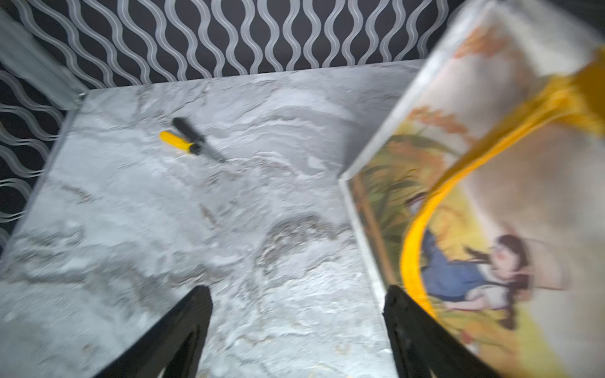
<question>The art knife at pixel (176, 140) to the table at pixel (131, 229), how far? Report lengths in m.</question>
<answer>0.147 m</answer>
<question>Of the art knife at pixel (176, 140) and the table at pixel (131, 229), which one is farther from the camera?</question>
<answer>the art knife</answer>
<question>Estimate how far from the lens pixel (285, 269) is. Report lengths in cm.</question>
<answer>28.3 cm</answer>
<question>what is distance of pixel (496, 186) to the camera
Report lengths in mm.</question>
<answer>158 mm</answer>
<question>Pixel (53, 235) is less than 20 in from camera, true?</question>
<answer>yes</answer>
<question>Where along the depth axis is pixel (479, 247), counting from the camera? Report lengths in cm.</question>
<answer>17.0 cm</answer>
